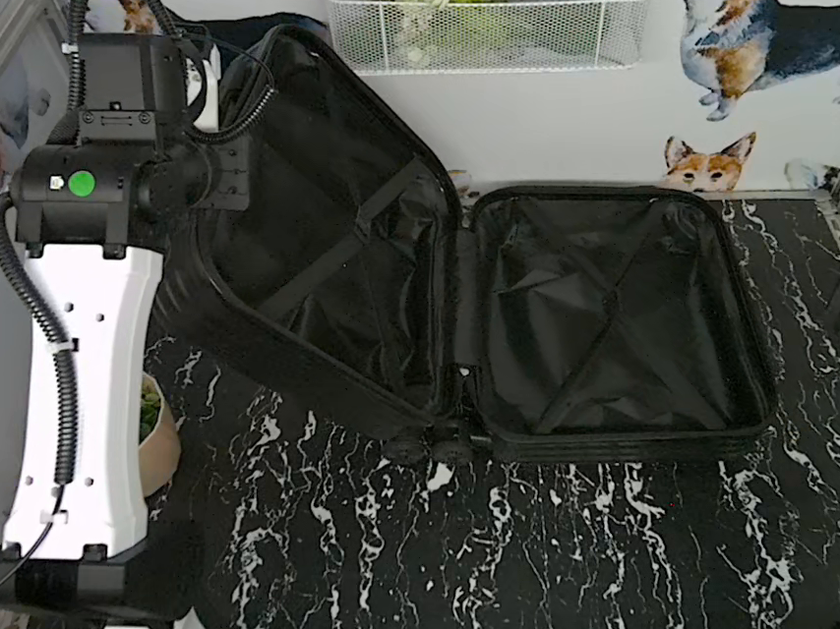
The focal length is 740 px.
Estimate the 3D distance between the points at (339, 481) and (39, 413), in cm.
54.8
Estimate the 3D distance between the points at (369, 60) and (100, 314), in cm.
57.4
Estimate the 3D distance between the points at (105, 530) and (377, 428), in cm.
57.3
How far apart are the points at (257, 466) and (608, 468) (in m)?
0.45
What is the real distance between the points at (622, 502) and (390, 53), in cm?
62.5
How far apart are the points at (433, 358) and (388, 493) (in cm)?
17.8
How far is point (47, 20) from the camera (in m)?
0.97
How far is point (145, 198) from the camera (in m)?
0.44
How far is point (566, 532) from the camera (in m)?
0.88
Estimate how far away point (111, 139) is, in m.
0.49
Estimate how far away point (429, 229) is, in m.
1.05
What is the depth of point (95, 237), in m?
0.43
